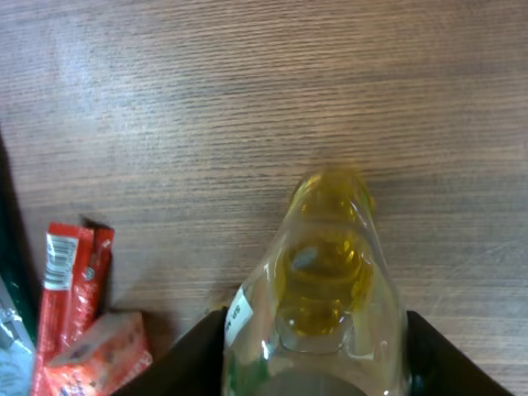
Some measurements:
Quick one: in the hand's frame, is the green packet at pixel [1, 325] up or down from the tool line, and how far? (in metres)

Down by 0.092 m.

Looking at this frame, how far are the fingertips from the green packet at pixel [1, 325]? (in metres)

0.234 m.

